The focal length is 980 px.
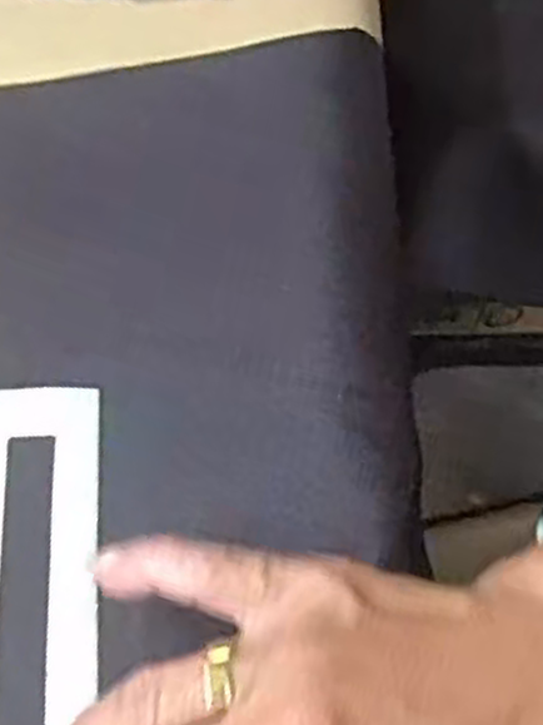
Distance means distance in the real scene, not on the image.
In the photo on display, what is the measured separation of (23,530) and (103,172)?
0.129 meters

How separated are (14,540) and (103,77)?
0.176 m

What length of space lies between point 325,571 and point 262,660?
2.6cm

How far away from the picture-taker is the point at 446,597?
0.240m

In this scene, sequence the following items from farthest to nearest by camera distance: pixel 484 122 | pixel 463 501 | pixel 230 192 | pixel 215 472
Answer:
1. pixel 463 501
2. pixel 484 122
3. pixel 230 192
4. pixel 215 472

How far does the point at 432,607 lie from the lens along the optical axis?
23.7 centimetres

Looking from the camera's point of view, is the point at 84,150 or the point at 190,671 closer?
the point at 190,671

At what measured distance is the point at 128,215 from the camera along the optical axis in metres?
0.330

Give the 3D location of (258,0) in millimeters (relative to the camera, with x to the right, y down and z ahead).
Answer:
(-8, -215, 572)

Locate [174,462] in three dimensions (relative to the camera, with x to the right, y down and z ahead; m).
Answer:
(-0.029, 0.030, 0.295)

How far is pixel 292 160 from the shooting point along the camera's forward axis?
0.352 meters

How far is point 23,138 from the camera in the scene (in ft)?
1.124

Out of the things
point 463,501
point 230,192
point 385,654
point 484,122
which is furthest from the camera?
point 463,501

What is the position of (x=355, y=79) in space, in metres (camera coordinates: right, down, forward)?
(0.032, -0.107, 0.370)

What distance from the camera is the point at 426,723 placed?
0.701ft

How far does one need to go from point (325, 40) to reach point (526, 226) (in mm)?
331

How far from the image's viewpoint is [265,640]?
8.99 inches

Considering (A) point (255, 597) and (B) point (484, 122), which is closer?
(A) point (255, 597)

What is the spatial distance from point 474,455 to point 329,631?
3.255ft

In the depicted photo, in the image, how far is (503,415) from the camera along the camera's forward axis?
1180mm

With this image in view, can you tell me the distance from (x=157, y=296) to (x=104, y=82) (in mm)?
97

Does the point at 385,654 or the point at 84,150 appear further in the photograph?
the point at 84,150

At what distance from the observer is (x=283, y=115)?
0.358m
